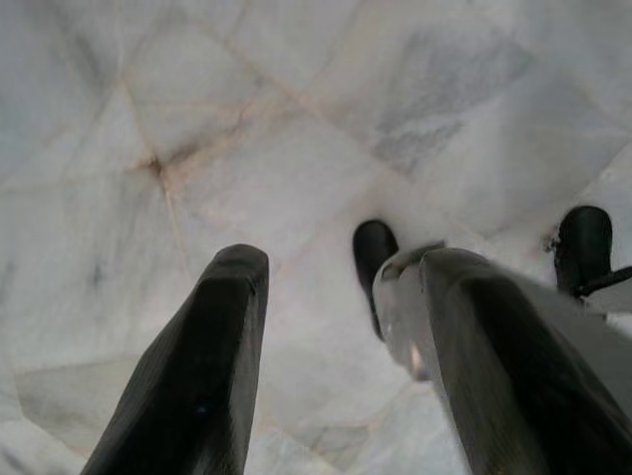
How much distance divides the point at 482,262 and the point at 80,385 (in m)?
0.81

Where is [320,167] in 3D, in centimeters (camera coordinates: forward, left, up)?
(63.3, -0.7, 11.0)

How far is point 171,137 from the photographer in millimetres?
644

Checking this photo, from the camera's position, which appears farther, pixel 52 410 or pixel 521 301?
pixel 52 410

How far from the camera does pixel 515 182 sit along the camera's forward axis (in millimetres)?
615

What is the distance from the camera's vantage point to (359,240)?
0.62 m

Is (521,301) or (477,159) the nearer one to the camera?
(521,301)

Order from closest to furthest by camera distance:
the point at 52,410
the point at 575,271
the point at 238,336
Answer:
the point at 238,336
the point at 575,271
the point at 52,410

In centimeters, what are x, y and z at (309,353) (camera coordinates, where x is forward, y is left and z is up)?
(66.7, 1.1, -19.0)

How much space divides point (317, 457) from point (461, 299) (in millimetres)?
707

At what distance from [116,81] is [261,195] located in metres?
0.29

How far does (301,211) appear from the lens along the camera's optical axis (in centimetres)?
64.6

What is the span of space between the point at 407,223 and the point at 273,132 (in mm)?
252

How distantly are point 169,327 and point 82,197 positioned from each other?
0.71 meters

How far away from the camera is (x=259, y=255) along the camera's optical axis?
0.311 feet

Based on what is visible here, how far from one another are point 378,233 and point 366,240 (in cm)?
2.2

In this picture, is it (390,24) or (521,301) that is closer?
(521,301)

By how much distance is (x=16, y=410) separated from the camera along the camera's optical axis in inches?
28.98

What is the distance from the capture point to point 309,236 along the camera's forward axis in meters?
0.65

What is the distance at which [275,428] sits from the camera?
685 mm

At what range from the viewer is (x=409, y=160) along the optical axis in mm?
621

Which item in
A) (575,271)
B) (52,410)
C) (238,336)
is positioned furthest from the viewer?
(52,410)

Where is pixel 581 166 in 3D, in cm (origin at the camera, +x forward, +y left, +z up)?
(60.5, -39.9, 10.7)
